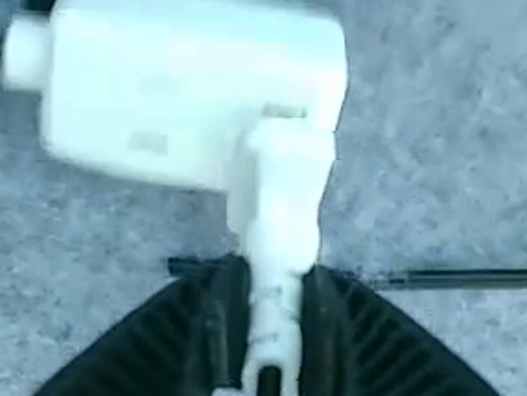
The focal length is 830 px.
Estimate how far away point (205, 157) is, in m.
0.14
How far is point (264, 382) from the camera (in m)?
0.12
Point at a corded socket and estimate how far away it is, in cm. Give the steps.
Position in the image: (153, 74)
Edge pixels: (4, 56), (340, 112)
Span in pixels = √((340 - 4)² + (112 - 56)²) = 341 px
Physical span ≈ 5.5 cm
Distance from the camera = focal length × physical span / span in pixels = 830 × 5.5 / 341 = 13.4 cm
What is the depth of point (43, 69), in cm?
13.5
